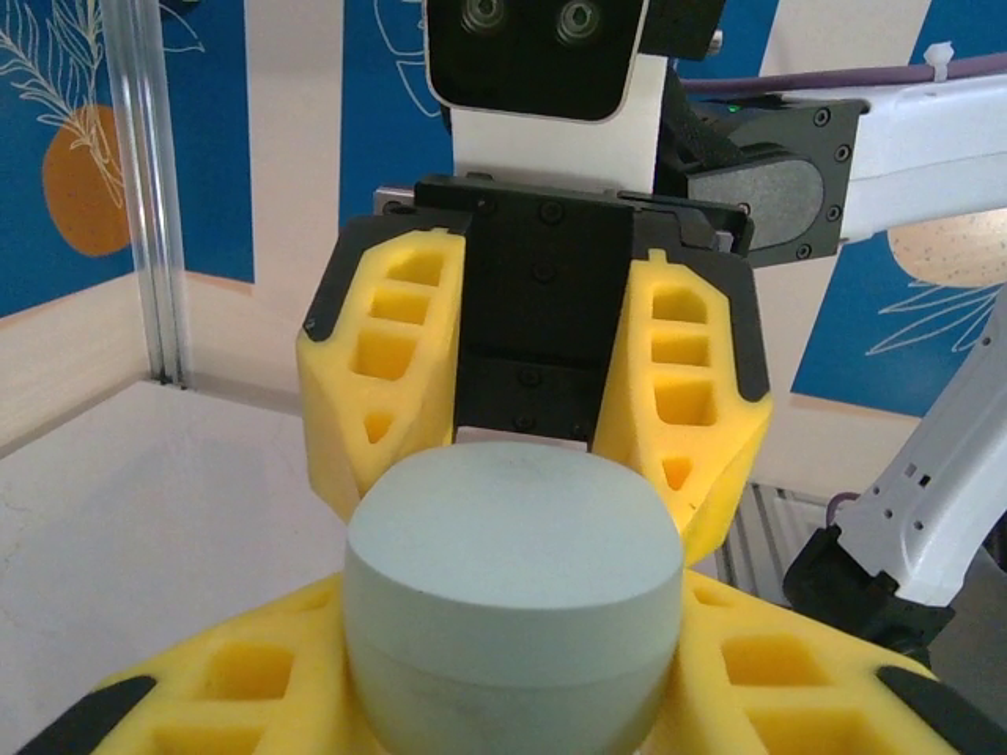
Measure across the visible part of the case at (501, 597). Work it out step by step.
Actual size ≈ 3.7 cm
Opposite edges: (342, 597), (682, 597)
Size in the image = 682 - 342 = 340 px
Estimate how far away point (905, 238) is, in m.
0.607
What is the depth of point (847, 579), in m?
0.388
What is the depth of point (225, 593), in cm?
49.2
